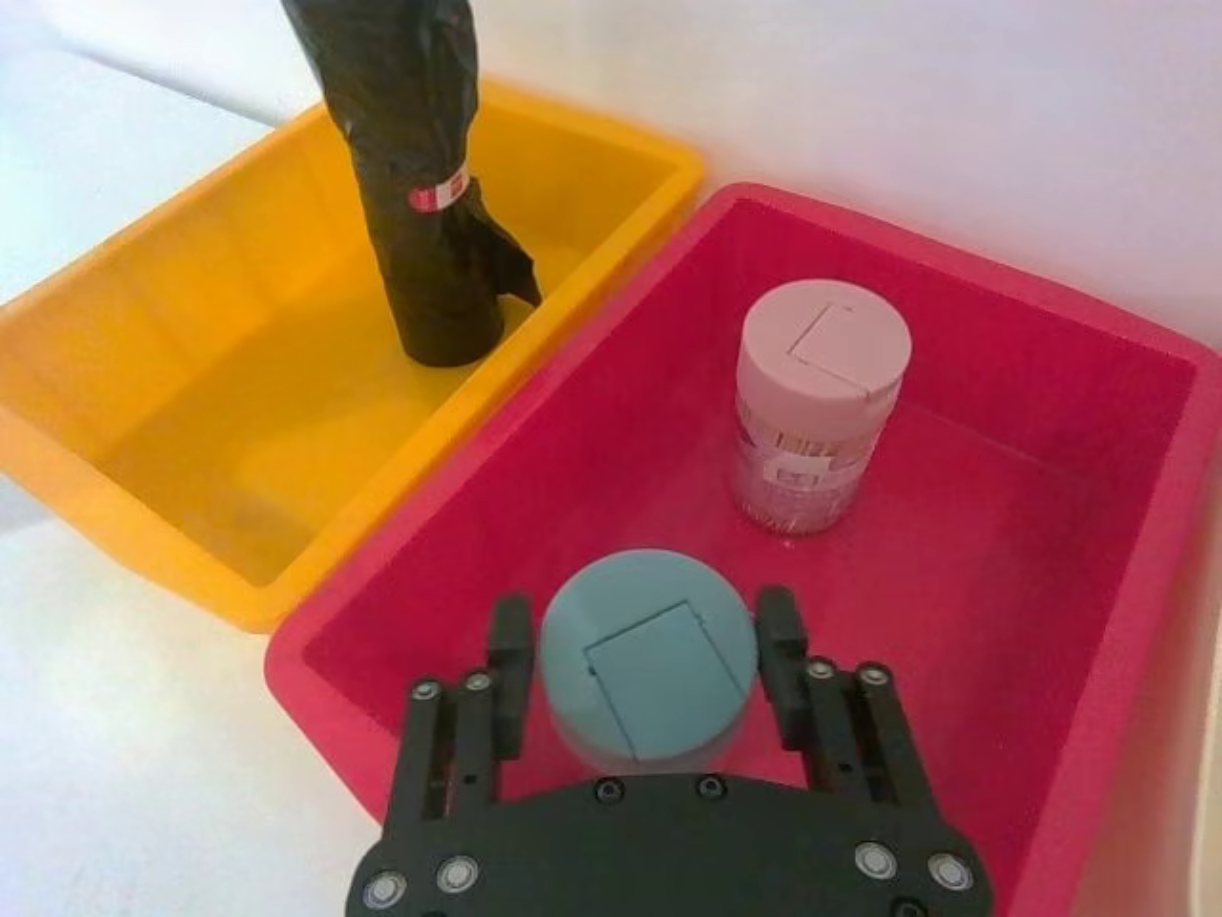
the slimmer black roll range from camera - 0.25 metres.
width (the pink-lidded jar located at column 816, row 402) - 0.05 metres.
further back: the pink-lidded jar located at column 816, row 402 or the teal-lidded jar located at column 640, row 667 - The pink-lidded jar.
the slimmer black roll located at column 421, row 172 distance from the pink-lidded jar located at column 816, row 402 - 0.15 metres.
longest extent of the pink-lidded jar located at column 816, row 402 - 0.09 metres.
